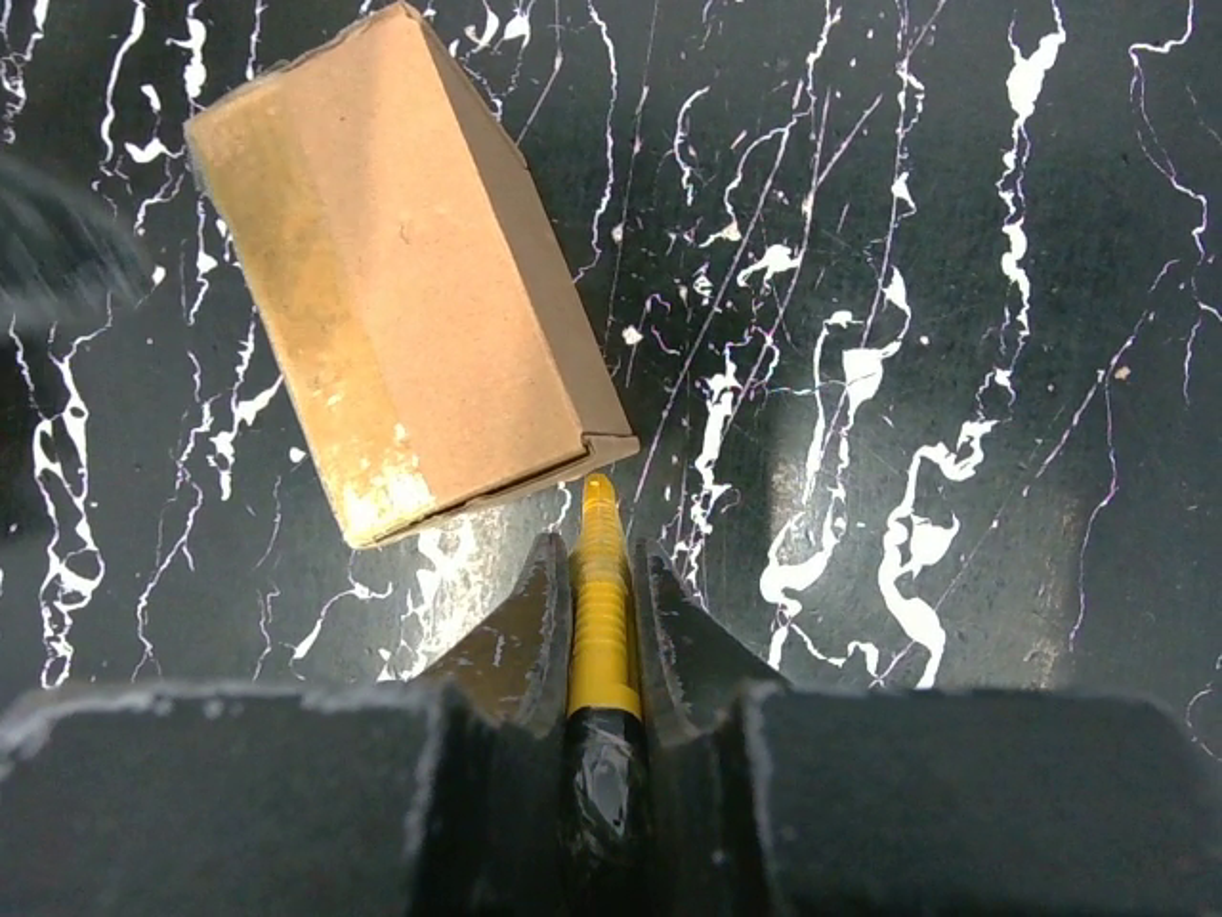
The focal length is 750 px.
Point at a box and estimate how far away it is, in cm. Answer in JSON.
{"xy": [367, 182], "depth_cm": 16.9}
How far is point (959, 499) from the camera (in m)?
0.252
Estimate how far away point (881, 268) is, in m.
0.252
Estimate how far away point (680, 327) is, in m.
0.263
